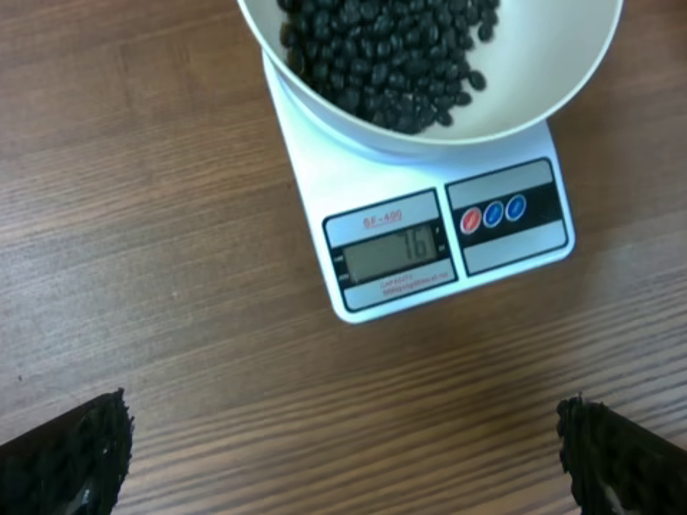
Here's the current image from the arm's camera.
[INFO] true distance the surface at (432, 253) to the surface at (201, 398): 16 cm.
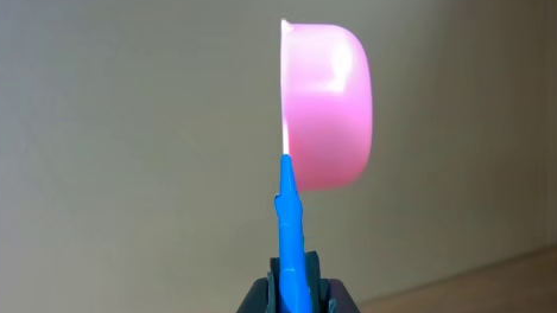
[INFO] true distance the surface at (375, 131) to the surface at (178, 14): 30 cm.
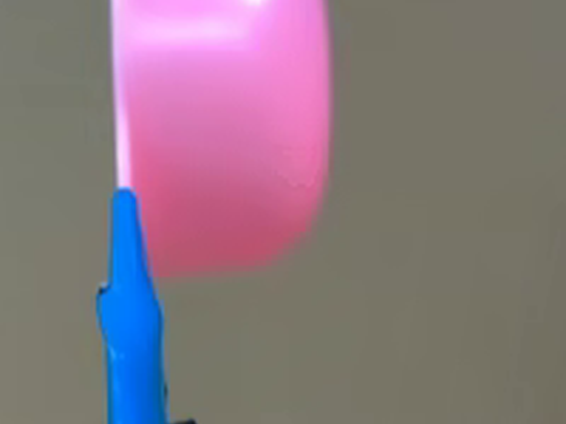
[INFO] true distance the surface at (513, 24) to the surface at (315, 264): 14 cm.
